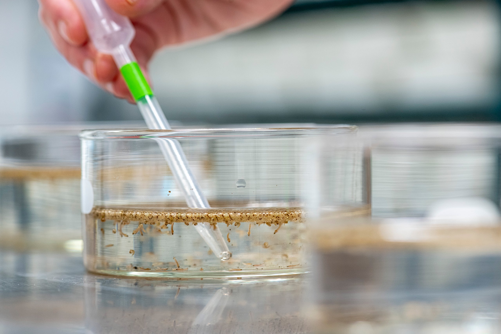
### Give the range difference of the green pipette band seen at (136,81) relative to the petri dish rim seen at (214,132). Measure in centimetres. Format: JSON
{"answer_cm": 4.0}

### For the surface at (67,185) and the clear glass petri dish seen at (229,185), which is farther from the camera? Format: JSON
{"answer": "surface at (67,185)"}

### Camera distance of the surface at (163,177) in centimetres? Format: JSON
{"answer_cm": 24.9}

